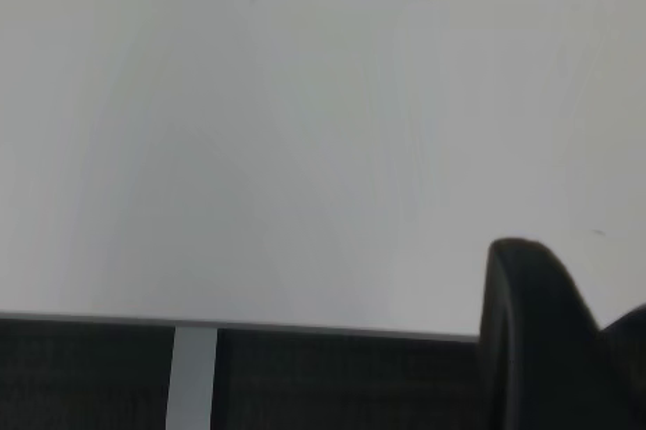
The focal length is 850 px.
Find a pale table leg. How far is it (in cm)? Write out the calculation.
Pixel: (192, 383)
Edges: (171, 377), (214, 380)
Span in the image = √((214 - 171)² + (380 - 377)²) = 43 px
Real span ≈ 5.8 cm
Distance = focal length · real span / span in the image = 850 · 5.8 / 43 = 114.7 cm
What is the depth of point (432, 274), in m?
0.473
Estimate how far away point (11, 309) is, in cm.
46.3
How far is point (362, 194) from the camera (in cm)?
49.4
